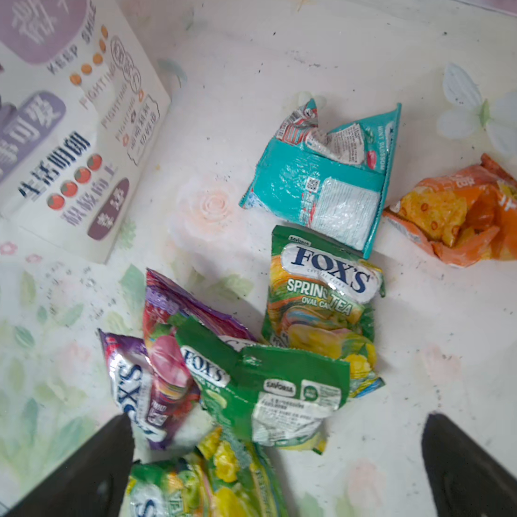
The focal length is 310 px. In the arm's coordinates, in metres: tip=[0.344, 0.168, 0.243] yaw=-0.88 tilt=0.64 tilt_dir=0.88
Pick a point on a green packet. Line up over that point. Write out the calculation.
Green packet: at (269, 391)
Where the gripper would land: (300, 360)
Error right in the picture: about -0.020 m
Error up in the picture: about -0.017 m
Picture right, in the arm's axes = (cos(yaw), sin(yaw)) = (cos(-0.88), sin(-0.88)) = (0.637, -0.771)
Picture up, in the arm's axes = (-sin(yaw), cos(yaw)) = (0.771, 0.637)
Move = error right * picture right + error up * picture up = -0.020 * (0.637, -0.771) + (-0.017) * (0.771, 0.637) = (-0.026, 0.005) m
New position = tip + move = (0.344, 0.168) + (-0.026, 0.005) = (0.318, 0.173) m
Distance to move = sqrt((-0.026)^2 + 0.005^2) = 0.026 m
Lined up before the move (within 0.02 m)? 0.026 >= 0.02, so no
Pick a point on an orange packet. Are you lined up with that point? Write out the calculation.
Orange packet: at (469, 214)
Where the gripper would land: (300, 360)
Error right in the picture: about 0.136 m
Error up in the picture: about 0.105 m
Picture right, in the arm's axes = (cos(yaw), sin(yaw)) = (cos(-0.88), sin(-0.88)) = (0.637, -0.771)
Picture up, in the arm's axes = (-sin(yaw), cos(yaw)) = (0.771, 0.637)
Move = error right * picture right + error up * picture up = 0.136 * (0.637, -0.771) + 0.105 * (0.771, 0.637) = (0.168, -0.038) m
New position = tip + move = (0.344, 0.168) + (0.168, -0.038) = (0.512, 0.130) m
Distance to move = sqrt(0.168^2 + (-0.038)^2) = 0.172 m
Lined up (within 0.02 m)? 0.172 >= 0.02, so no
